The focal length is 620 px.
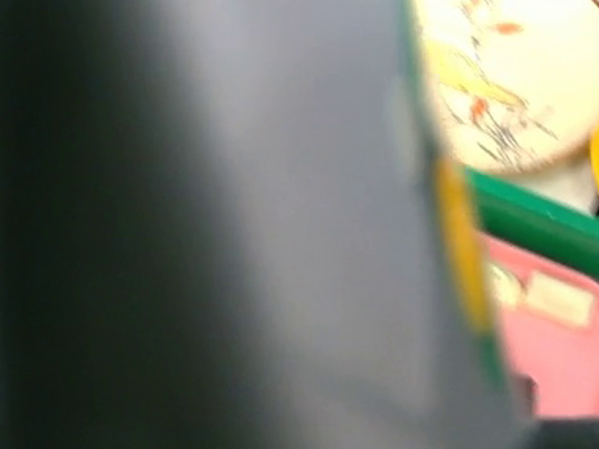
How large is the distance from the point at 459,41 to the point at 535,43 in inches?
2.02

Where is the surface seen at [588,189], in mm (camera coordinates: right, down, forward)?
(174, -21, 374)

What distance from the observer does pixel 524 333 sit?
1.149 feet

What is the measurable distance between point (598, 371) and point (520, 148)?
0.452 ft

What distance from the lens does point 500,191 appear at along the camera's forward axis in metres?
0.329

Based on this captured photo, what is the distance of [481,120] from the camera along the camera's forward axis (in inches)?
15.78

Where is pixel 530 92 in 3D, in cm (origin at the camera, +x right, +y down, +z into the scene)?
(15.2, -8.7, 40.9)

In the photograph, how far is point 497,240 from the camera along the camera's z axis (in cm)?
36.9

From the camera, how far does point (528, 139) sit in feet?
1.274

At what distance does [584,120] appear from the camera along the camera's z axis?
1.267 ft

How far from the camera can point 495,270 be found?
35.9cm

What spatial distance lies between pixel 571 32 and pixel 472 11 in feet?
0.227

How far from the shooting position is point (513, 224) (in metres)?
0.356

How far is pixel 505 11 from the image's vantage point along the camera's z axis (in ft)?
1.456

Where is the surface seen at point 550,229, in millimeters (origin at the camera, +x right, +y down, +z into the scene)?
(133, 3, 328)
